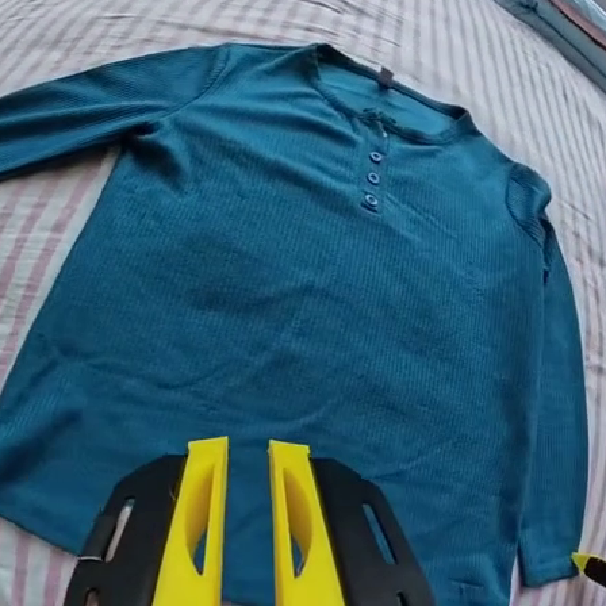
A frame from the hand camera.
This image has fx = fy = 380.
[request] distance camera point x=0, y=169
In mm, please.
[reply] 394
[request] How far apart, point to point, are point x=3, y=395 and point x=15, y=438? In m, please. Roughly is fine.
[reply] 0.05
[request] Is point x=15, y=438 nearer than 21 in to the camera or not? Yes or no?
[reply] yes
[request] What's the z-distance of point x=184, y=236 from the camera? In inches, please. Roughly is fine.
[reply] 16
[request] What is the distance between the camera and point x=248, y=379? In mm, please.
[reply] 375
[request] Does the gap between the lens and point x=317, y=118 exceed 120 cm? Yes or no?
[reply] no
